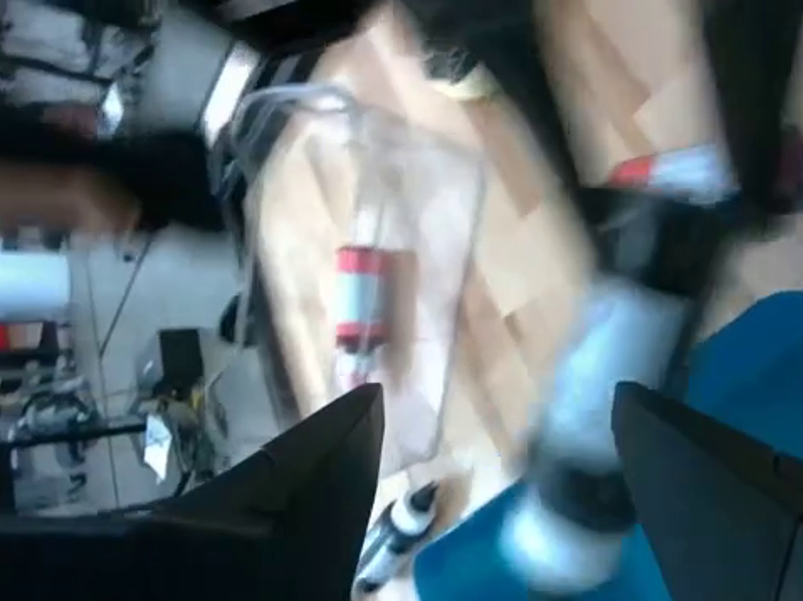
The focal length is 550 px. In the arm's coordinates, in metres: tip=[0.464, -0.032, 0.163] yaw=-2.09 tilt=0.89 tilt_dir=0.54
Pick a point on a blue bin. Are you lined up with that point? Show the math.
Blue bin: pixel (800, 378)
Going straight down, the gripper lands at: (552, 395)
Gap right in the picture ≈ 0.008 m
Gap up in the picture ≈ -0.006 m (as if seen from straight overhead; perspective puts the point's pixel above the landing spot)
Picture right, in the arm's axes = (cos(yaw), sin(yaw)) = (cos(-2.09), sin(-2.09)) = (-0.496, -0.868)
Picture up, in the arm's axes = (-sin(yaw), cos(yaw)) = (0.868, -0.496)
Move = gap right × picture right + gap up × picture up = 0.008 × (-0.496, -0.868) + (-0.006) × (0.868, -0.496) = (-0.009, -0.004) m
Goal = tip + move = (0.464, -0.032) + (-0.009, -0.004) = (0.455, -0.036) m
Distance to move = √((-0.009)² + (-0.004)²) = 0.010 m
Lined up (within 0.02 m)? 0.010 < 0.02, so yes
